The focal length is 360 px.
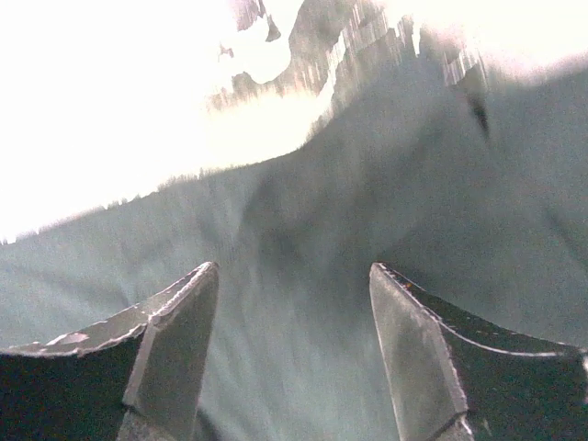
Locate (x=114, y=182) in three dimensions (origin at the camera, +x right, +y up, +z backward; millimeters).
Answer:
(-100, 23, -195)

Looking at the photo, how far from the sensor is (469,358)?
0.215 ft

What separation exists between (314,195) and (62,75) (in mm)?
154

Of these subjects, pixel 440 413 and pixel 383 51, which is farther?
pixel 383 51

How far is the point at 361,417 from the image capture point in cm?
17.6

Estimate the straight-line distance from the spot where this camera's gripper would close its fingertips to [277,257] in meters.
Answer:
0.024

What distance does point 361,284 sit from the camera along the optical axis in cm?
16.0

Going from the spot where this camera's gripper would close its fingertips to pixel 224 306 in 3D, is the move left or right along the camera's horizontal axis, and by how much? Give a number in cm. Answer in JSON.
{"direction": "left", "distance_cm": 3.7}

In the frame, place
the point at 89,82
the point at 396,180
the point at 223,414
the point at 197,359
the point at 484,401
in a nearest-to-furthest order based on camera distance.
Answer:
1. the point at 484,401
2. the point at 197,359
3. the point at 396,180
4. the point at 89,82
5. the point at 223,414

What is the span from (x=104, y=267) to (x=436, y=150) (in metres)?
0.192

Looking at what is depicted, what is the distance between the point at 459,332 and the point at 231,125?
0.419ft

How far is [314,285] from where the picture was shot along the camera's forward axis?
0.168 meters

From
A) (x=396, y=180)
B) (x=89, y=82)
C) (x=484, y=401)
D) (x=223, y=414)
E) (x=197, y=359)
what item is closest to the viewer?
(x=484, y=401)

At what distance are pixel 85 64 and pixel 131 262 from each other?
0.352ft

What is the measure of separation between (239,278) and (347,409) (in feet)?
0.276

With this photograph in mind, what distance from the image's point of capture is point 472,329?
0.265ft

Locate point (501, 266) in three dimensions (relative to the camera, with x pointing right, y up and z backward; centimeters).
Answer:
(7.9, -1.7, -13.9)

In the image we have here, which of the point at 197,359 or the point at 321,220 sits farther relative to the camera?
the point at 321,220

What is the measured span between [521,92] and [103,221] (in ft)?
0.691

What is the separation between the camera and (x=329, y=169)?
15.3 cm

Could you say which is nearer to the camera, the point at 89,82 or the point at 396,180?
the point at 396,180

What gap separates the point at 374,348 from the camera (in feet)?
0.541

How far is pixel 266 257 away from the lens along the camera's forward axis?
17.3 cm

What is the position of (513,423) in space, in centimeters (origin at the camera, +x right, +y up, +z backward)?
(3.5, -3.2, -5.8)

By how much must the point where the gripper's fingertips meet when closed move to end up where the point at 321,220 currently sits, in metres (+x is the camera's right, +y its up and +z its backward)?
(0.012, 0.021, -0.011)

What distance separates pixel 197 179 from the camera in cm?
17.7

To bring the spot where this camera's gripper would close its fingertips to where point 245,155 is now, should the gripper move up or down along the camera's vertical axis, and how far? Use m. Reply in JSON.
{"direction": "up", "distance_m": 0.051}
